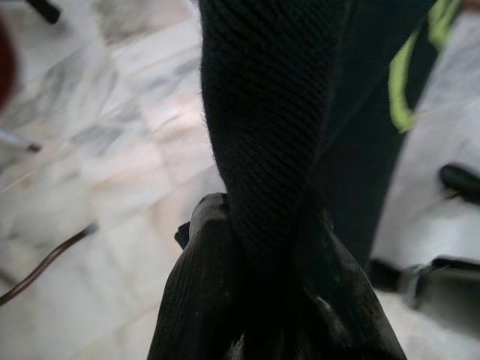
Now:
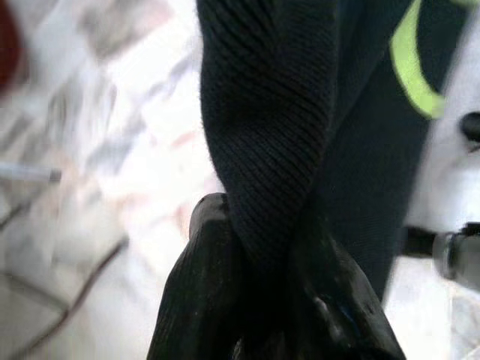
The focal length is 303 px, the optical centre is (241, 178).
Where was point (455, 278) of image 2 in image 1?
[419, 308]
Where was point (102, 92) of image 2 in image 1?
[103, 75]
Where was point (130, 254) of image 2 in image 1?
[96, 241]
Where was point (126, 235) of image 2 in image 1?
[96, 221]
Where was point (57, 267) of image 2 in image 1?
[13, 241]
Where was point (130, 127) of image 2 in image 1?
[125, 115]
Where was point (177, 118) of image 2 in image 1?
[173, 114]
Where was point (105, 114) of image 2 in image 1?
[101, 96]
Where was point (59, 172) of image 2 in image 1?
[39, 146]
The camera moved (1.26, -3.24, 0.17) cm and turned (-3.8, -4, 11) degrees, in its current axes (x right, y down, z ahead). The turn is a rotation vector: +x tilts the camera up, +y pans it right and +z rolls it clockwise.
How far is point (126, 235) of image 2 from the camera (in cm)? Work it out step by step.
Same point in image 1: (96, 221)
Lens distortion: small
Corrected for the turn = (96, 221) rotated by (3.8, 4, -11) degrees = (131, 224)
Shift in y = 224 − 235 = -11 px
Pixels from centre = 224 − 178 = 46 px
Depth = (focal length × move down − pixels from centre × move ahead) / shift = (303 × (-3.24) − 46 × 0.17) / (-11) = (-981.72 − 7.82) / (-11) = -989.54 / (-11) = 90.0 cm
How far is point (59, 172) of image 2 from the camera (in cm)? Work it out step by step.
Same point in image 1: (39, 146)
Lens distortion: small
Corrected for the turn = (39, 146) rotated by (3.8, 4, -11) degrees = (63, 163)
Shift in y = 163 − 172 = -9 px, too small to triangulate
Depth ≈ 101.1 cm
